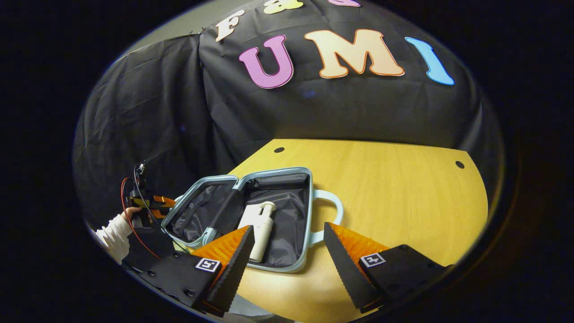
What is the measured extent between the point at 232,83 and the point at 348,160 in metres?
0.838

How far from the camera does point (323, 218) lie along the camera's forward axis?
1.117 ft

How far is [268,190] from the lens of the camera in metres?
0.454

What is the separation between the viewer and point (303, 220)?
1.085 feet

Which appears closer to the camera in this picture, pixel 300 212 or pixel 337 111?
pixel 300 212

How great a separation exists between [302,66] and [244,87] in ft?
1.269

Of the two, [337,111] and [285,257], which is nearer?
[285,257]

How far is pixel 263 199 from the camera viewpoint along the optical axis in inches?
16.63

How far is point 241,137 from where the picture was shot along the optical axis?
39.11 inches

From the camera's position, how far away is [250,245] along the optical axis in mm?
118

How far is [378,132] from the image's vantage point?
1.836 ft

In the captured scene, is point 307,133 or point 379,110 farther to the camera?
point 307,133

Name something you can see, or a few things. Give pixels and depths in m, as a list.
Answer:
- pale blue suitcase (287,264): 0.227 m
- wooden bench (394,188): 0.337 m
- white pump bottle (261,226): 0.306 m

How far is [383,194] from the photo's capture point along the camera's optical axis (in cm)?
33.7

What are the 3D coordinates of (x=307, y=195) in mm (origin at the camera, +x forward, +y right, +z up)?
(385, 55, -94)

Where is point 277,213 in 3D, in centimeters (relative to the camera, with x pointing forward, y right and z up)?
(37.1, -2.7, -14.8)

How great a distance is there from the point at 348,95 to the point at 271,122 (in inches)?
18.47

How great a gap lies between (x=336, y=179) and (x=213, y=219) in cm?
39.0
